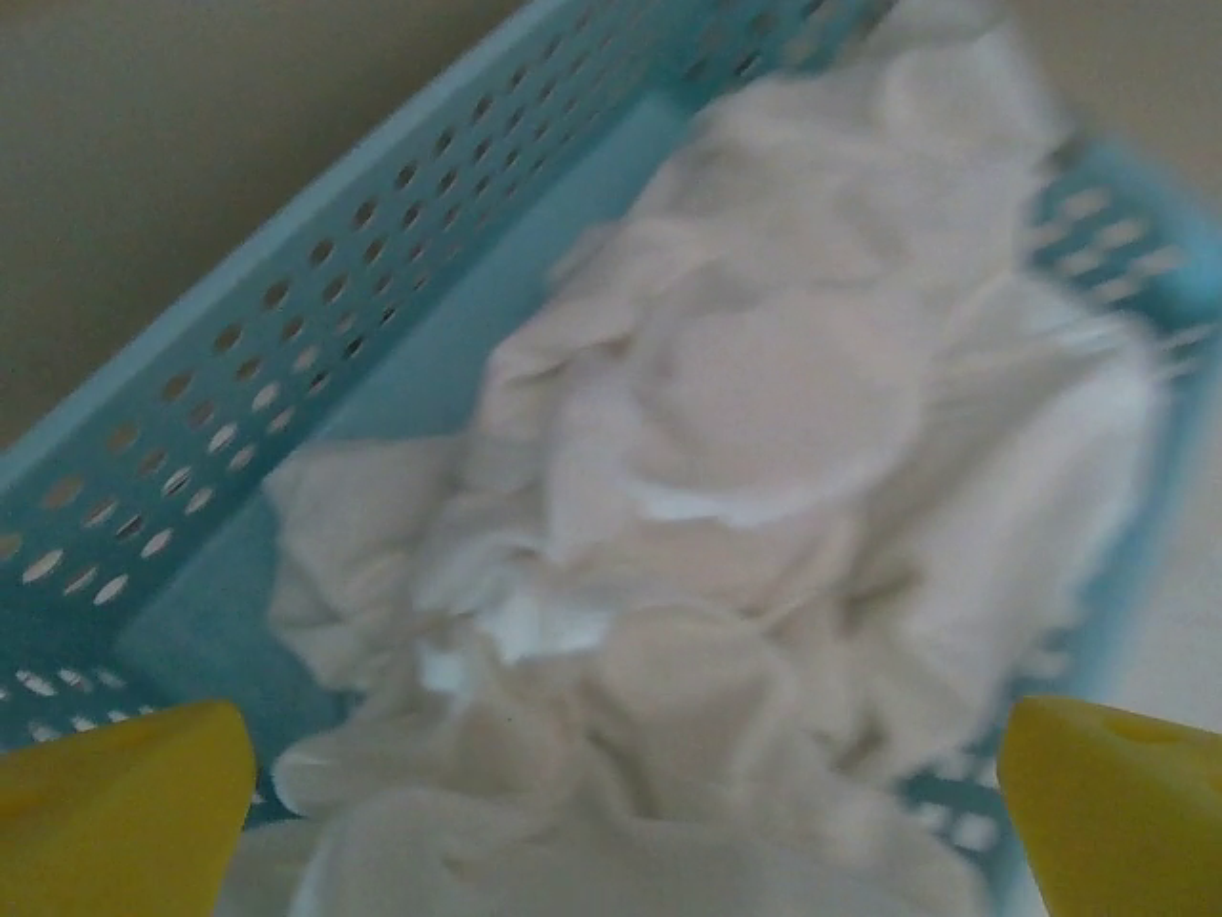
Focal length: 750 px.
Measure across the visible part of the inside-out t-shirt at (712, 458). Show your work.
True size ≈ 22.6 cm
Edges: (289, 458), (1150, 458)
Apparent size = 1150 − 289 = 861 px
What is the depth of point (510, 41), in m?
0.186
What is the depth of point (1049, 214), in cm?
23.7
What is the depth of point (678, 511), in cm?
16.2
